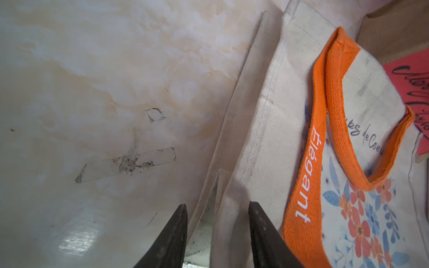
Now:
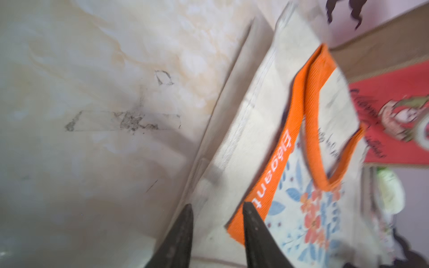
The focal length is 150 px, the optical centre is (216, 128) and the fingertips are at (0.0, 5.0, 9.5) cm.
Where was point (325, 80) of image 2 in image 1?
[348, 65]
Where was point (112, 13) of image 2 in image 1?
[101, 68]
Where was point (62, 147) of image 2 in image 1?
[74, 197]
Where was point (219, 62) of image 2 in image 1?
[213, 81]
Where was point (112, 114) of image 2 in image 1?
[111, 161]
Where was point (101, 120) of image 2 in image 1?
[102, 168]
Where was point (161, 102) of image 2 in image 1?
[154, 138]
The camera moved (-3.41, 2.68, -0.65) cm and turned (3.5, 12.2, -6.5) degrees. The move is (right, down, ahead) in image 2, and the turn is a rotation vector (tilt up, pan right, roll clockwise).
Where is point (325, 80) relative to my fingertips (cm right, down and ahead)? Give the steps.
Match in image 1: (348, 65)
Lens distortion: small
Without the rotation = (348, 65) rotated by (-3.5, -12.2, 6.5) degrees = (302, 95)
Shift in x = 302 - 325 = -23 px
Pixels from centre = 302 - 216 = 86 px
Depth = (focal length * move right - pixels from centre * move ahead) / shift = (150 * (-3.41) - 86 * (-0.65)) / (-23) = (-511.5 - (-55.9)) / (-23) = -455.6 / (-23) = 19.8 cm
Right of the camera ~ 14.4 cm
Down from the camera ~ -5.9 cm
From the fingertips = (right, down, depth) - fingertips = (14.4, -5.9, 19.8) - (0.0, 5.0, 9.5) = (14.4, -10.9, 10.3) cm
Between the fingers? no
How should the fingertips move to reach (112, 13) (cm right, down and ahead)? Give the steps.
Match in image 1: (101, 68)
Lens distortion: small
Without the rotation = (101, 68) rotated by (-3.5, -12.2, 6.5) degrees = (53, 50)
Shift in x = 53 - 112 = -59 px
Pixels from centre = 53 - 216 = -163 px
Depth = (focal length * move right - pixels from centre * move ahead) / shift = (150 * (-3.41) - (-163) * (-0.65)) / (-59) = (-511.5 - 105.95) / (-59) = -617.45 / (-59) = 10.5 cm
Right of the camera ~ -7.3 cm
Down from the camera ~ -7.6 cm
From the fingertips = (right, down, depth) - fingertips = (-7.3, -7.6, 10.5) - (0.0, 5.0, 9.5) = (-7.3, -12.6, 1.0) cm
Between the fingers? no
